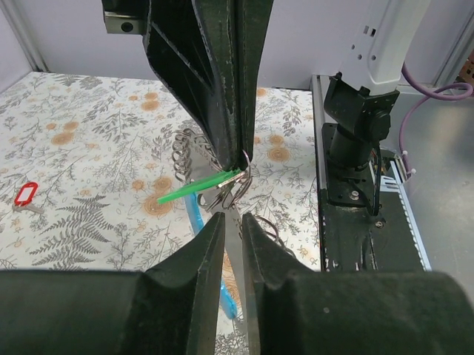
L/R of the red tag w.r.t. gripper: left
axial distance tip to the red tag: 7.2 inches
